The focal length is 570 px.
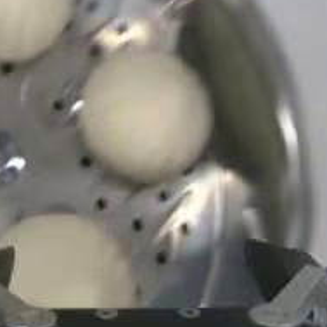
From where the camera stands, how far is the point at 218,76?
0.327 meters

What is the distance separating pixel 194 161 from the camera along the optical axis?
1.086ft

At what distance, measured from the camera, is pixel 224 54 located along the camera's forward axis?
326 mm

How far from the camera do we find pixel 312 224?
302 millimetres

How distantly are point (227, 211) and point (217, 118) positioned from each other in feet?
0.173

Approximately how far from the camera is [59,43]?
12.84 inches

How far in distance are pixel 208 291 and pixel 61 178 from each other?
0.333 ft

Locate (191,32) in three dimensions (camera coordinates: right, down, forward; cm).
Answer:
(1.5, -7.6, 32.9)

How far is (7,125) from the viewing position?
0.986 ft

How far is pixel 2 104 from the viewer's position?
11.86 inches

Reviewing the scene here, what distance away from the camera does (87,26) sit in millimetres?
337

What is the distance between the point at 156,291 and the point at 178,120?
0.314 ft

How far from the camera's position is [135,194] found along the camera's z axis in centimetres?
32.6

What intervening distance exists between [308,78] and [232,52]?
0.733 ft

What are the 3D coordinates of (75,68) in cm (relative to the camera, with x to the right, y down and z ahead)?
(-5.2, -5.6, 32.8)

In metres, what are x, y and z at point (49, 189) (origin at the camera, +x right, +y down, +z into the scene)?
(-0.062, 0.014, 0.303)

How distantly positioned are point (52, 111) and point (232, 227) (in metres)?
0.119

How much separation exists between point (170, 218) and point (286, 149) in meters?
0.075
